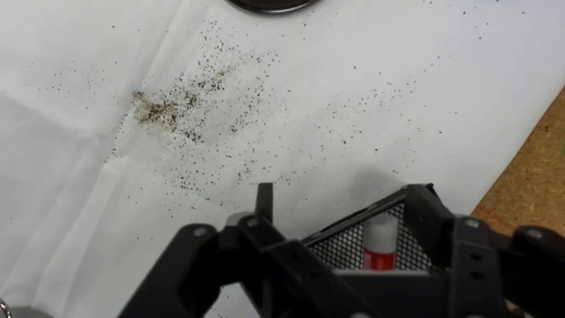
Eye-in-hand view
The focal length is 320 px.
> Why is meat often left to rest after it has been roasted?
Resting allows the juices to redistribute, so that less liquid is lost when the meat is carved.
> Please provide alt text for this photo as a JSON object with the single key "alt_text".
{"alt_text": "A black gripper above a white sheet scattered with dark specks, with a brown speckled surface at the right."}
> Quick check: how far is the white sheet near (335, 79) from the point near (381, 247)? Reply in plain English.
It's about 121 mm.
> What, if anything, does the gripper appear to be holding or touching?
The gripper appears to be at a black mesh object with a white and red item visible within it, although it is not clear whether it is gripping it firmly.
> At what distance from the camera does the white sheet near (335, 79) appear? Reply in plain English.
237 mm from the camera.
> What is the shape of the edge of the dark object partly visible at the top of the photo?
The visible edge of the dark object is curved.
